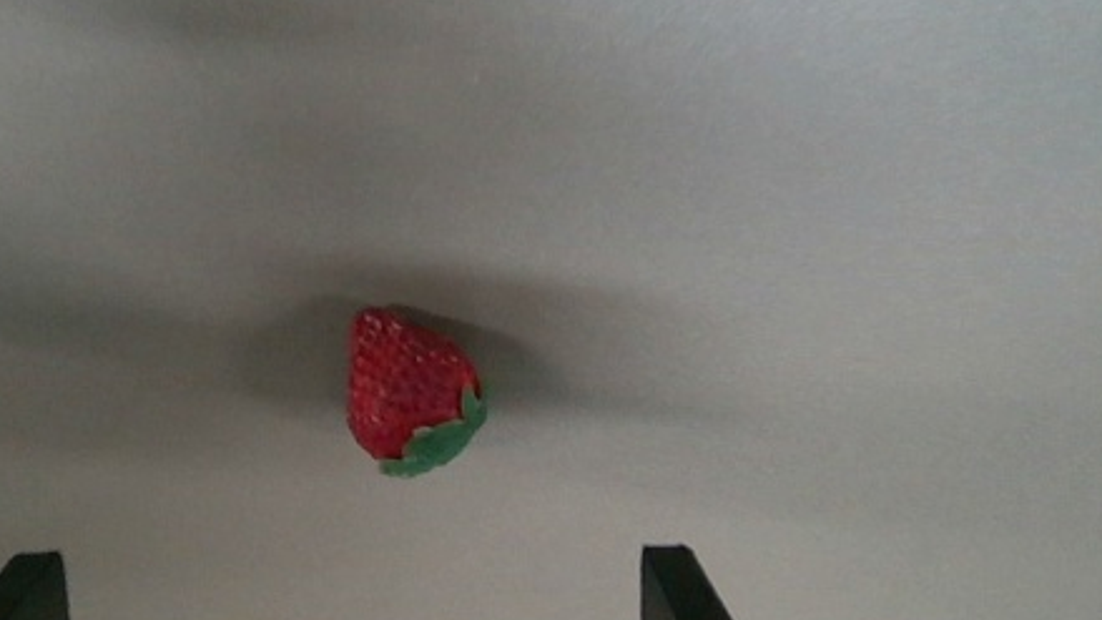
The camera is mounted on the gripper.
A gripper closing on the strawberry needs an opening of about 3.0 cm.
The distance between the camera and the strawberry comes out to 21.2 cm.
